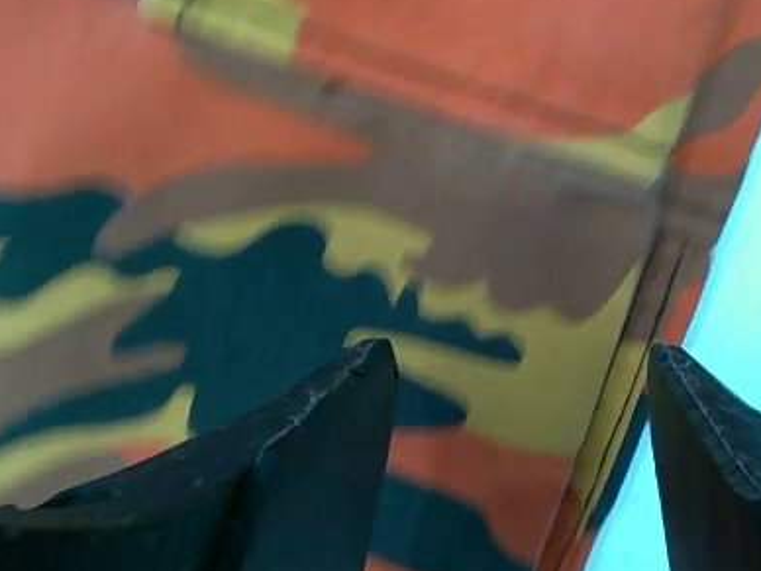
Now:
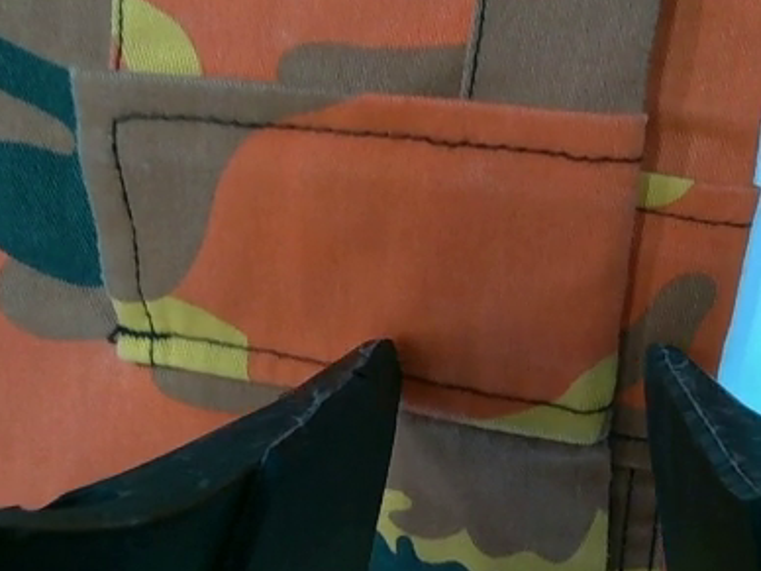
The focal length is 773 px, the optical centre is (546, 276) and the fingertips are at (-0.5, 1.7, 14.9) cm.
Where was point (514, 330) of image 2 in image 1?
[604, 44]
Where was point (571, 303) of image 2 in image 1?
[667, 25]
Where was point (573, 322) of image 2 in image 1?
[664, 47]
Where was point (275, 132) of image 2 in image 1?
out of view
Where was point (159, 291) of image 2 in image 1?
out of view
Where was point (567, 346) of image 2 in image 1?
[653, 72]
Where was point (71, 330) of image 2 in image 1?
out of view
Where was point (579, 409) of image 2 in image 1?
[643, 147]
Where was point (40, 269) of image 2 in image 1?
out of view
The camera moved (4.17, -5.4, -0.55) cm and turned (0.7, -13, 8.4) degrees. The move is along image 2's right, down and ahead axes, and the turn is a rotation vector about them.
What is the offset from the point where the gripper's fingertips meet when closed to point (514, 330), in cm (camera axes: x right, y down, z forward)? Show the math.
Match in image 1: (604, 44)
Lens distortion: small
Corrected for the turn = (604, 44) rotated by (-0.7, 13, -8.4) degrees = (749, 26)
Shift in y = 26 - 330 = -304 px
Pixels from centre = 26 - 276 = -250 px
Depth = (focal length · move down - pixels from centre · move ahead) / shift = (773 · (-5.4) - (-250) · (-0.55)) / (-304) = (-4174.2 - 137.5) / (-304) = -4311.7 / (-304) = 14.2 cm
Right of the camera = (x - centre x) · depth / focal length = (514 - 546) · 14.2 / 773 = -0.6 cm
Down from the camera = (y - centre y) · depth / focal length = (330 - 276) · 14.2 / 773 = 1.0 cm
Offset = (right, down, depth) - fingertips = (-0.6, 1.0, 14.2) - (-0.5, 1.7, 14.9) = (-0.1, -0.7, -0.7) cm
Would the fingertips close on that exact spot? maybe
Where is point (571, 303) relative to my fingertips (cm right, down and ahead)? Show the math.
Match in image 1: (667, 25)
Lens distortion: small
Corrected for the turn = (667, 25) rotated by (-0.7, 13, -8.4) degrees = (814, -8)
Shift in y = -8 - 303 = -311 px
Pixels from centre = -8 - 276 = -284 px
Depth = (focal length · move down - pixels from centre · move ahead) / shift = (773 · (-5.4) - (-284) · (-0.55)) / (-311) = (-4174.2 - 156.2) / (-311) = -4330.4 / (-311) = 13.9 cm
Right of the camera = (x - centre x) · depth / focal length = (571 - 546) · 13.9 / 773 = 0.4 cm
Down from the camera = (y - centre y) · depth / focal length = (303 - 276) · 13.9 / 773 = 0.5 cm
Offset = (right, down, depth) - fingertips = (0.4, 0.5, 13.9) - (-0.5, 1.7, 14.9) = (0.9, -1.2, -1.0) cm
Would the fingertips close on that exact spot? maybe
